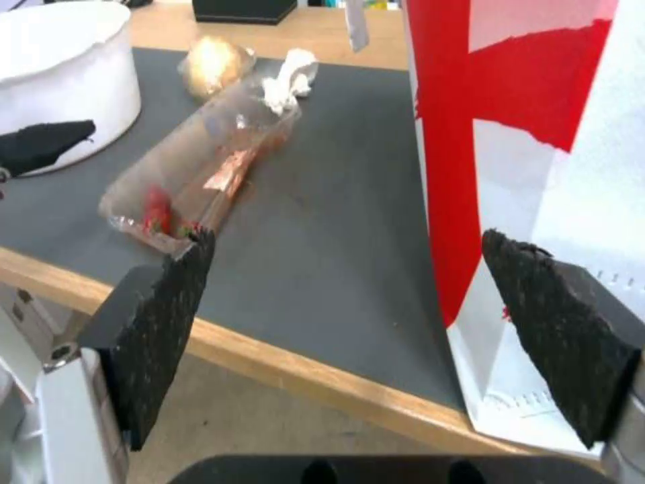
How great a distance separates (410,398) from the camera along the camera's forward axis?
21.0cm

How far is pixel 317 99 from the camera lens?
1.551 ft

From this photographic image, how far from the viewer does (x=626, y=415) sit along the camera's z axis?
0.072 meters

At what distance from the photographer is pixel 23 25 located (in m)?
0.447

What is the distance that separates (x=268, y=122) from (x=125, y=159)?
7.04 inches

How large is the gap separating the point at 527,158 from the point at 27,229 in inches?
17.52

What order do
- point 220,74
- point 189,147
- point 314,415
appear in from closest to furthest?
point 189,147, point 220,74, point 314,415

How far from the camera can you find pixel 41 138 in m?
0.234

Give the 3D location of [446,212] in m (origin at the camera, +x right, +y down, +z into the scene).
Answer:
(0.070, -0.012, 0.185)

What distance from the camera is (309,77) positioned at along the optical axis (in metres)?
0.470

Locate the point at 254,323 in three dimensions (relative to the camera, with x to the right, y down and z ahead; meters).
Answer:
(-0.054, 0.048, 0.255)

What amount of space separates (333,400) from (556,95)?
0.580ft

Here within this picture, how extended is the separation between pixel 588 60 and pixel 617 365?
78 millimetres

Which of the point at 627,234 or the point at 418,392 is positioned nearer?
the point at 627,234

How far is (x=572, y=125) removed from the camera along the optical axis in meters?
0.116

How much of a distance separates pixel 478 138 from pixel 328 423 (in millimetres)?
916

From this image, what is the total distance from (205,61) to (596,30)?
445 millimetres

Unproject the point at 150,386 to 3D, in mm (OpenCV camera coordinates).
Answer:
(-43, 27, 82)

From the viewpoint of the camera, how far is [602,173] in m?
0.120

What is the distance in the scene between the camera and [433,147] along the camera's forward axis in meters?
0.186

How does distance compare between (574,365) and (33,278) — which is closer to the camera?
(574,365)

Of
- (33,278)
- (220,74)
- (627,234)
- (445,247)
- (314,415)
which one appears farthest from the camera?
(314,415)
